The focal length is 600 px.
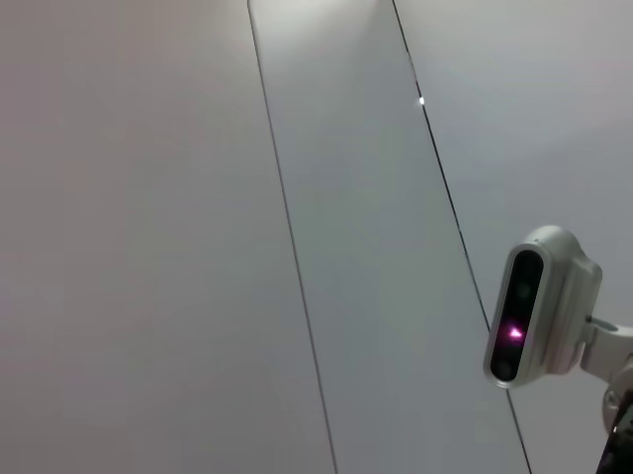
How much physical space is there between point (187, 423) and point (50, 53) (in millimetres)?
312

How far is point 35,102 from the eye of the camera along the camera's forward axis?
1.518ft

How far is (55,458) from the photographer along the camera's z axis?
1.244 feet

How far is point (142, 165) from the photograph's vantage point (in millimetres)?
511

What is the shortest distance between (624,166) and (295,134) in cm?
37.8

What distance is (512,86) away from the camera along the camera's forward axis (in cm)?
80.0

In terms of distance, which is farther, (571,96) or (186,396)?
(571,96)

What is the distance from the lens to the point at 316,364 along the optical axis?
1.857 feet

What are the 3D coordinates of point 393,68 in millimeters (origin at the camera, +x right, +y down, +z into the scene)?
(122, -251, 884)

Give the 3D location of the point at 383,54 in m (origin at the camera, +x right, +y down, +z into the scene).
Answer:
(0.107, -0.270, 0.881)

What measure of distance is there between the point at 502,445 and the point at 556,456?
0.073 m

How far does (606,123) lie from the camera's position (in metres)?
0.712

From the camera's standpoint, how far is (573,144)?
739 mm

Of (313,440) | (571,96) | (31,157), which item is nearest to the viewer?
(31,157)

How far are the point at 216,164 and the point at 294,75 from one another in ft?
0.665

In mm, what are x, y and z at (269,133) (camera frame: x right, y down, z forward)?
(-43, -113, 642)

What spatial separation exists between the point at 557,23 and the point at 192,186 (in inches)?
20.48

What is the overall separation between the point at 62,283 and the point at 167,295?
82 mm

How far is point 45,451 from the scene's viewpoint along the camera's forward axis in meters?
0.377

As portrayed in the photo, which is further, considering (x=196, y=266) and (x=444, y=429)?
(x=444, y=429)

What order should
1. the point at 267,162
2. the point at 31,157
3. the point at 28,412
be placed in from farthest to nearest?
1. the point at 267,162
2. the point at 31,157
3. the point at 28,412

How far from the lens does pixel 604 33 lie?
0.720 meters
